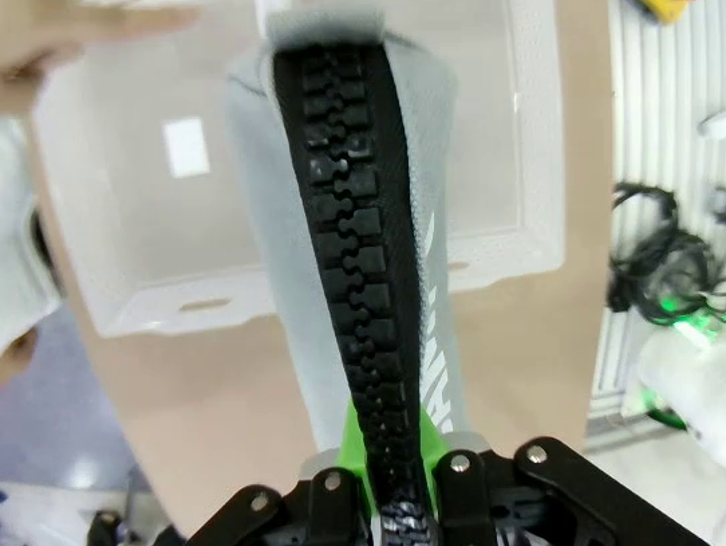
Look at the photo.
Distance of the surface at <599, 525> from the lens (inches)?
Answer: Estimated at 3.3 in.
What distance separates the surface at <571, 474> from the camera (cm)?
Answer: About 9.8 cm from the camera.
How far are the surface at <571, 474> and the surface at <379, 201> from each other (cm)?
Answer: Just about 7.5 cm.
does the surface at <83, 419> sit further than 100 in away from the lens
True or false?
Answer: False
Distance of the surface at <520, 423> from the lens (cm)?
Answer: About 56.9 cm.
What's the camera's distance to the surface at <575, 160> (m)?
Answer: Roughly 0.446 m.
